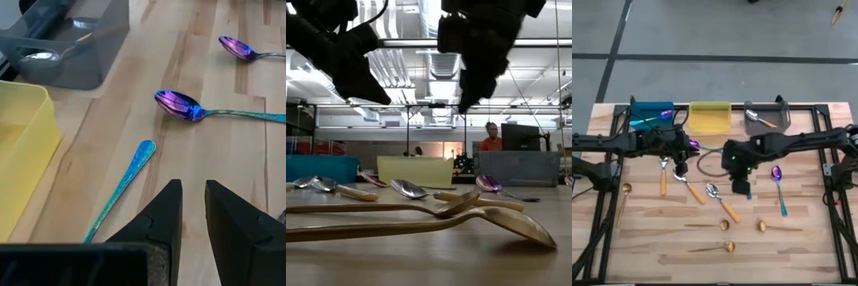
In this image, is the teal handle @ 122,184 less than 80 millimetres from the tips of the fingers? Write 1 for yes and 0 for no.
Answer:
0
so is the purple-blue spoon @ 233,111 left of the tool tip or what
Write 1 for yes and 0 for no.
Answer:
0
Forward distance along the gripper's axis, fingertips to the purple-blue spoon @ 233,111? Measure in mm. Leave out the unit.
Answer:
232
